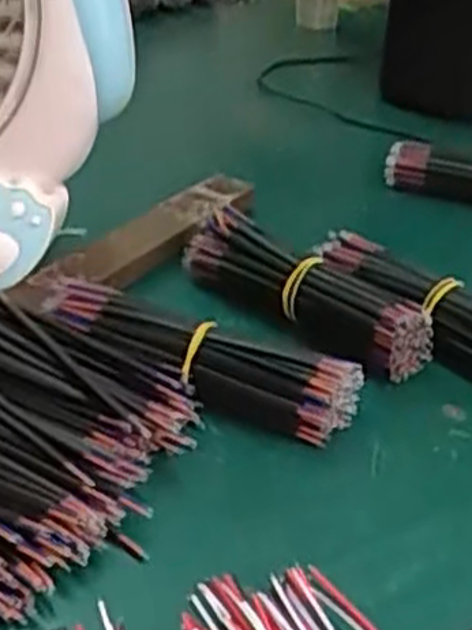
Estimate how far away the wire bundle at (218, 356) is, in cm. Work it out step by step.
Edge pixels: (43, 302), (359, 402)
Physical size ≈ 15.2 cm
Size in pixels = √((359 - 43)² + (402 - 302)²) = 331 px
Focal length ≈ 950 px
Distance from the camera = focal length × physical size / size in pixels = 950 × 15.2 / 331 = 43.6 cm
